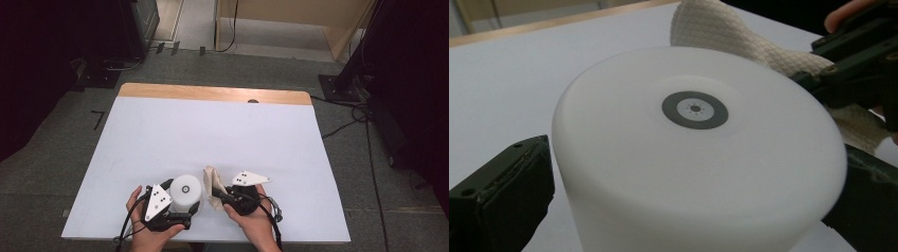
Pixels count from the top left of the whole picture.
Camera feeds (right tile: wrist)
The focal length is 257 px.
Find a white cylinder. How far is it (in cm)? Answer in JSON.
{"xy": [694, 171], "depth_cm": 5.4}
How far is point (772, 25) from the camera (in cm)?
45.8
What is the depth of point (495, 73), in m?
0.31
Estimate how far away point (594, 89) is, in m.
0.07
